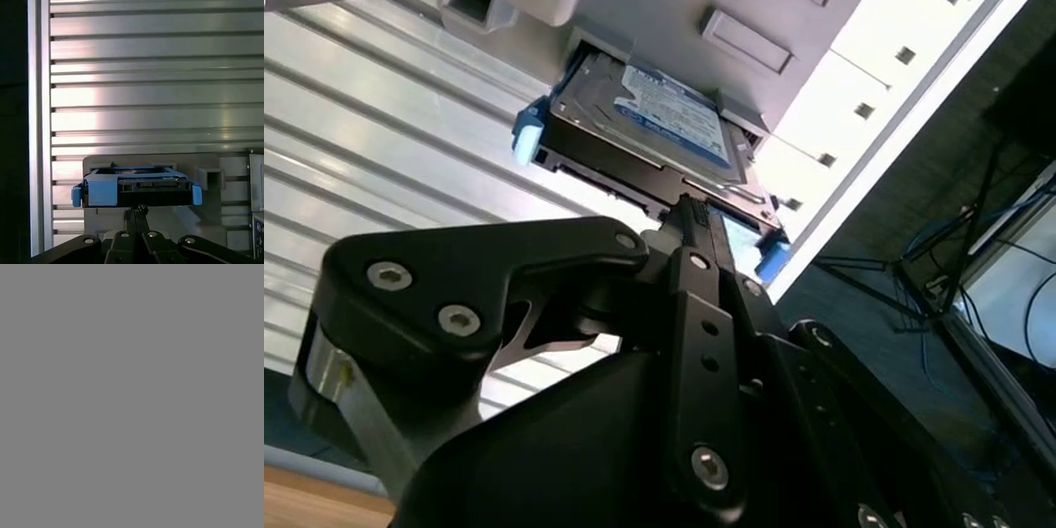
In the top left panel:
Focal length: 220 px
What's nearer the camera in this picture, the disk at (135, 187) or point (88, 240)? -> Point (88, 240).
Guess how far point (202, 173) is from the lens. No need to be exact. Write numbers in words. -> Three hundred nineteen millimetres.
What's the range from the camera to point (173, 145)? No need to be exact. Write numbers in words. -> Three hundred fifty-seven millimetres.
What's the camera's distance to point (250, 103)? No need to be exact. Write numbers in words. -> Three hundred sixty-four millimetres.
What's the depth to point (204, 65)? No need to be exact. Write numbers in words. -> Three hundred sixty-four millimetres.
